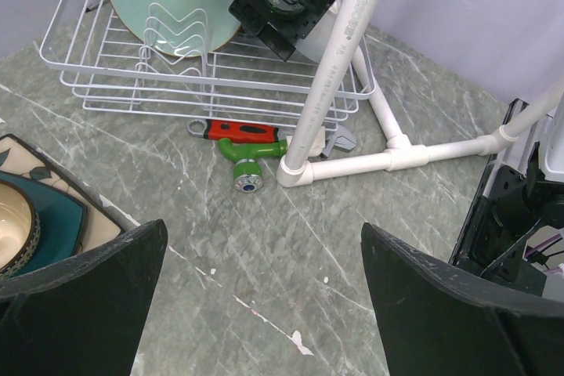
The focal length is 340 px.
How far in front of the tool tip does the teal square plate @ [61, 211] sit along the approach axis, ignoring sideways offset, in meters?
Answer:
0.139 meters.
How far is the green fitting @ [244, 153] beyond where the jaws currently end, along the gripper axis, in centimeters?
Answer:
25.6 centimeters.
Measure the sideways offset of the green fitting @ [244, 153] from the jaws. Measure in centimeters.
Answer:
4.2 centimeters left.
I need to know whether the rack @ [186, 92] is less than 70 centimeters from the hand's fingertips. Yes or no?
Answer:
Yes.
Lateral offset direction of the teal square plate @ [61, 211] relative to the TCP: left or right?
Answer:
Left.
